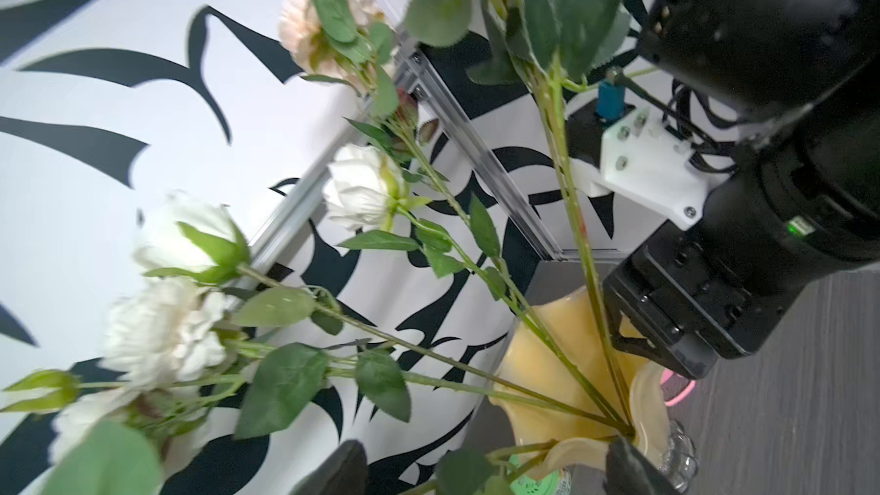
<question>Could you tell me the side and height adjustment to line the gripper up with the green-lidded jar?</question>
<answer>The move is 8.0 cm to the right and 30.3 cm down.</answer>
<question>How far from the tips of my gripper is the vase?</question>
<answer>22.3 cm from the fingertips.</answer>
<question>How far ahead of your fingertips is the green-lidded jar, counting only the way the gripper faces?</question>
<answer>The green-lidded jar is 17.3 cm ahead.</answer>
